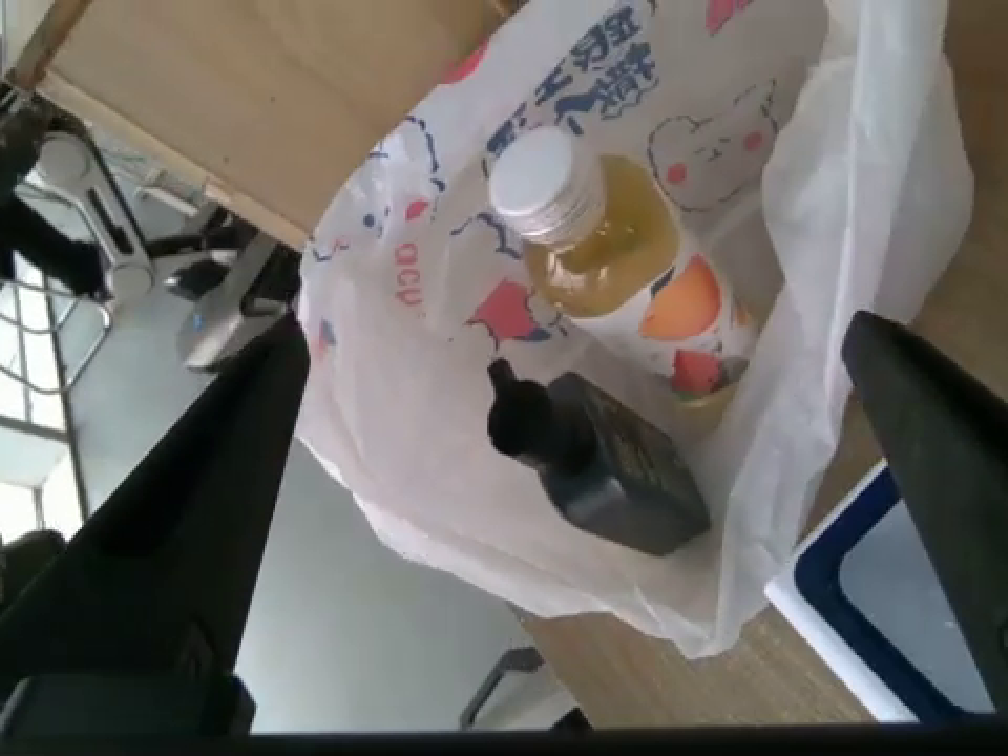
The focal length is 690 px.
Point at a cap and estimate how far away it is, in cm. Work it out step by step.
Pixel: (547, 181)
Edges: (509, 147), (592, 230)
Size in the image = √((592 − 509)² + (230 − 147)²) = 117 px
Actual size ≈ 4.4 cm
Distance from the camera = focal length × actual size / size in the image = 690 × 4.4 / 117 = 25.9 cm
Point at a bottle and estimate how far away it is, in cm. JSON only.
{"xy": [616, 479], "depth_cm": 27.2}
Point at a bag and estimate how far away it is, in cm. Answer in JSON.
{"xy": [853, 213], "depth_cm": 25.3}
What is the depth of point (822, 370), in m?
0.262
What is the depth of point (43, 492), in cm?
234.9
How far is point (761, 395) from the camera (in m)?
0.286
